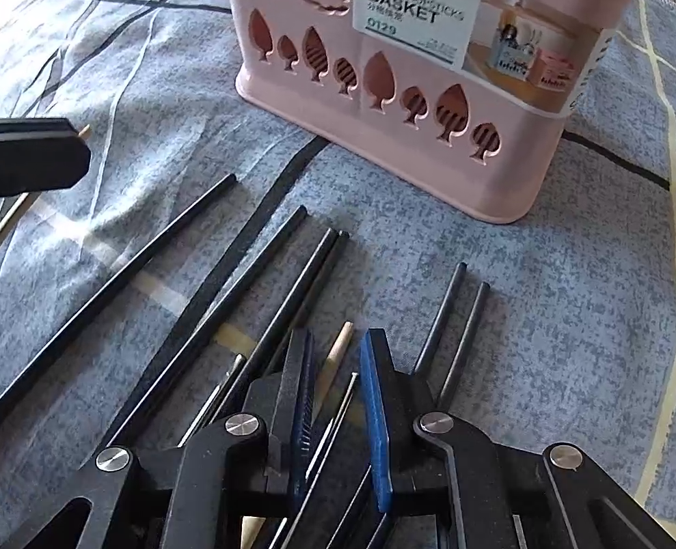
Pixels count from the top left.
- From the viewpoint of this shot, is the spot at [389, 233] under 60 millimeters away?
= No.
- distance camera the spot at [349, 422]
Measure in mm.
= 120
- The spot at [277, 395] or the spot at [294, 9]: which one is nearer the camera?
= spot at [277, 395]
- What's the distance to the spot at [648, 82] from the camera position, in mm?
= 197
- How distant is the spot at [438, 430] from the spot at [314, 175], in mm?
= 108
